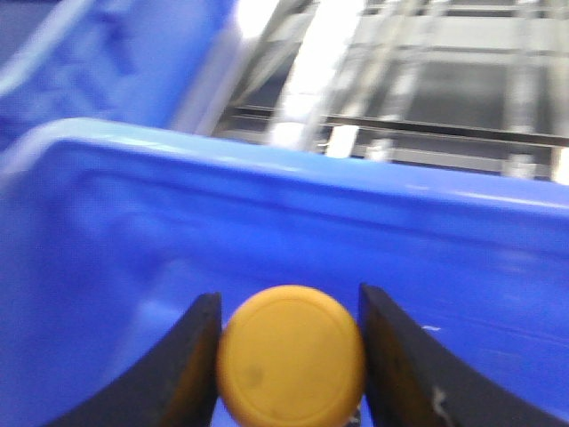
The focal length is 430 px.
- 3D dist the yellow button seen at (291, 360) to point (53, 149): 19.3 cm
- greater camera distance (the yellow button seen at (291, 360), point (307, 54)): point (307, 54)
- point (317, 132) observed depth: 40.4 cm
- straight-line distance point (158, 352) to point (105, 338): 24.9 cm
